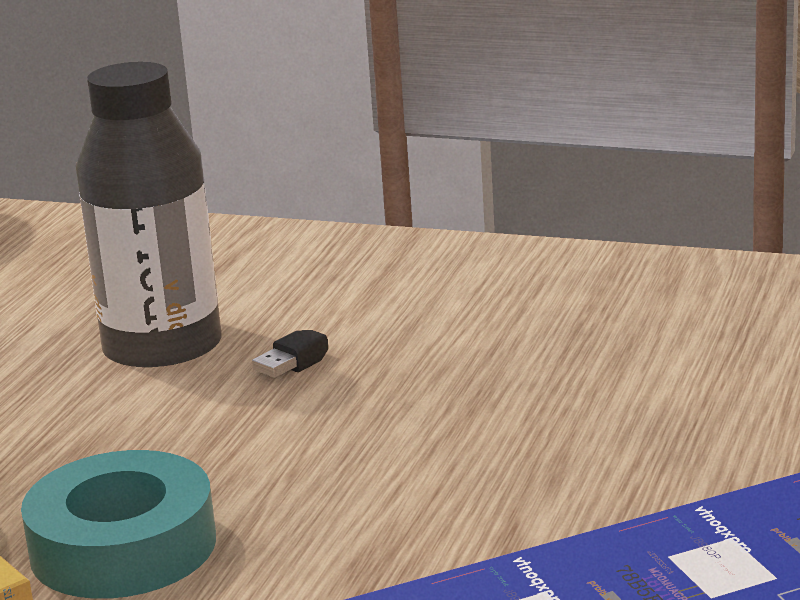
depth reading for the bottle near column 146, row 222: 0.709 metres
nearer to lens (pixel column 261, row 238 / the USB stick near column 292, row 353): the USB stick near column 292, row 353
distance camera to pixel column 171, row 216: 0.711 metres
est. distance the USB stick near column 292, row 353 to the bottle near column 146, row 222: 0.074 metres
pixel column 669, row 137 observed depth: 1.806 metres
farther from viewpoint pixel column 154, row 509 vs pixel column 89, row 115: pixel column 89, row 115
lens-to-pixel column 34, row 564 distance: 0.598 metres
